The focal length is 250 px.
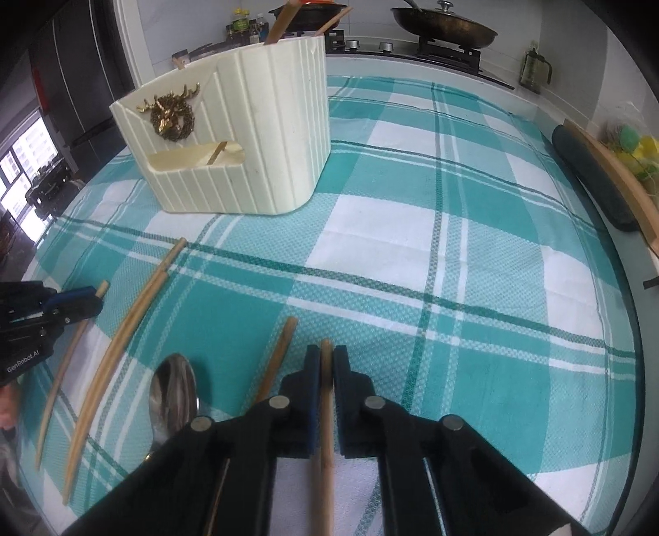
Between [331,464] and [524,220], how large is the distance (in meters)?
0.237

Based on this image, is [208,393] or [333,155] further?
[333,155]

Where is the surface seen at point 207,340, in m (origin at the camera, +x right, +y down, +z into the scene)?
(-0.068, 0.032, 0.134)

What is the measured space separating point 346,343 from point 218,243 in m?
0.116

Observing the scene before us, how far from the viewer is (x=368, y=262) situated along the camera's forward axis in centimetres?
15.6

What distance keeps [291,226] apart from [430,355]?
0.125 meters

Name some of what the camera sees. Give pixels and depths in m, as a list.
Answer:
- loose chopstick [278,363]: 0.126 m
- holder [243,136]: 0.126 m

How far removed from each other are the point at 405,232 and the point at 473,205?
76 mm

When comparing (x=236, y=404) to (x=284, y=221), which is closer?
(x=236, y=404)

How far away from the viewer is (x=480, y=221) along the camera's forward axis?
17.0cm

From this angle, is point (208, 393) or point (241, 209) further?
point (241, 209)

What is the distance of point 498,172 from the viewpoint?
209mm

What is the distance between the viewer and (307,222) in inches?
7.01

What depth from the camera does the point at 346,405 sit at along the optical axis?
7.6cm

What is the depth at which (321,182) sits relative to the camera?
7.96 inches

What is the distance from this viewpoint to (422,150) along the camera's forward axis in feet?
0.748

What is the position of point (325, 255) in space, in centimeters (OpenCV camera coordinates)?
(0.0, -1.9, 16.1)

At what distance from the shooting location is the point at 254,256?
16.5 centimetres
